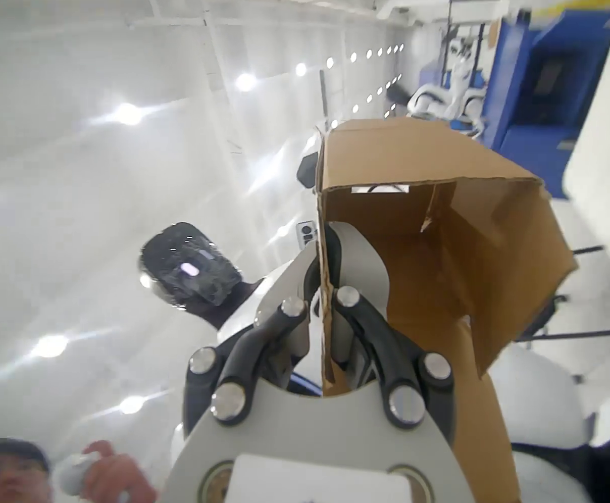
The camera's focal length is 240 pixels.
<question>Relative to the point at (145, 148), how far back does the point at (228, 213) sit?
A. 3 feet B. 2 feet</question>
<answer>A</answer>
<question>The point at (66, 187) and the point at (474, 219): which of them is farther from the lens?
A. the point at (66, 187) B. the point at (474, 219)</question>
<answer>A</answer>
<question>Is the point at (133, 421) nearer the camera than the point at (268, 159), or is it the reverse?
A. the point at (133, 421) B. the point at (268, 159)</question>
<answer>A</answer>
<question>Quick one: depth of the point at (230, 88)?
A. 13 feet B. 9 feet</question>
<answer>A</answer>
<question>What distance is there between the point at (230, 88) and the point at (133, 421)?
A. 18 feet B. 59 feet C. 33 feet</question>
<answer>A</answer>
